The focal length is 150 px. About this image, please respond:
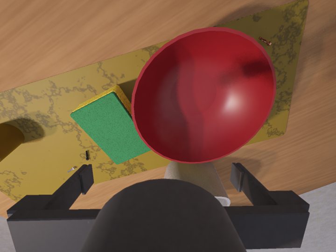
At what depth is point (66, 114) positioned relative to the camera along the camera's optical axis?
238mm

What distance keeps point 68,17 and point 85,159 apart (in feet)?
0.724

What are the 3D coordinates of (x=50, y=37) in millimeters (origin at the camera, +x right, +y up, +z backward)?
(-142, 106, -187)

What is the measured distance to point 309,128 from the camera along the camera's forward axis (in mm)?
297

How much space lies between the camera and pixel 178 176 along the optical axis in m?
0.272

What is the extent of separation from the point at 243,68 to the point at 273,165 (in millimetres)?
260

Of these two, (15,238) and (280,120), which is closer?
(15,238)

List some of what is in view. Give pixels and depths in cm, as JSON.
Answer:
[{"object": "sponge", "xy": [111, 125], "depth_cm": 21.5}, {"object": "bowl", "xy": [203, 95], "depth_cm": 23.7}, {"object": "bolt", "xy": [86, 155], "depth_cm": 27.9}]

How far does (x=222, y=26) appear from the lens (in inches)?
7.67

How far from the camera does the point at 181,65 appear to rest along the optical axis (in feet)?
0.678

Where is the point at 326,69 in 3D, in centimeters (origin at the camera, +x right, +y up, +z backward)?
(24.5, 8.7, -23.8)

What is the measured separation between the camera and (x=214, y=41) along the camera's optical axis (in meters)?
0.171

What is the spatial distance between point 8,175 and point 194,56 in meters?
0.393

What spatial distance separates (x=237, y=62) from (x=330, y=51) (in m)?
0.156

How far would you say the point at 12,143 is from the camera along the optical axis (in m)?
0.228

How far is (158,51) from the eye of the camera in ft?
0.488

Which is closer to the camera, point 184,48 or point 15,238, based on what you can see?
point 15,238

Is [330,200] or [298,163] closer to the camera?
[298,163]
